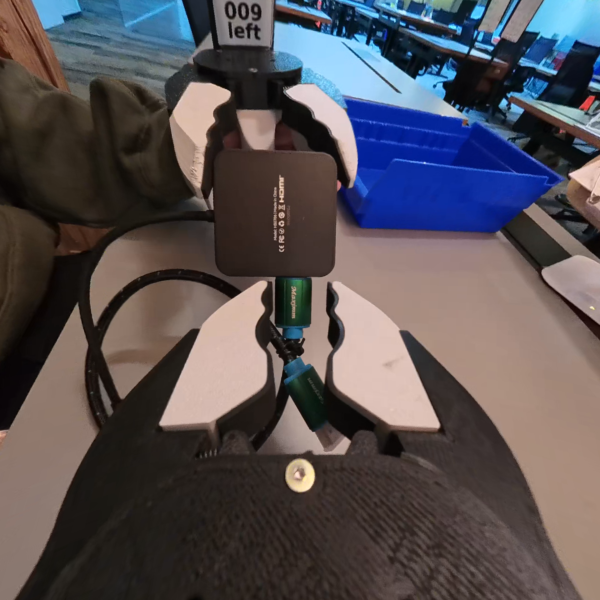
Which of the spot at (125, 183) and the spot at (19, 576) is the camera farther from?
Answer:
spot at (125, 183)
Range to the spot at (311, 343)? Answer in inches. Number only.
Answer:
9.4
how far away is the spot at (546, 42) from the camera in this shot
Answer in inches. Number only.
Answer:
154.4
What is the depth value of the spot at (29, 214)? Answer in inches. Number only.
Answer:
9.8
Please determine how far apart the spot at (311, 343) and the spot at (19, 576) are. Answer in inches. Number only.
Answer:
8.3
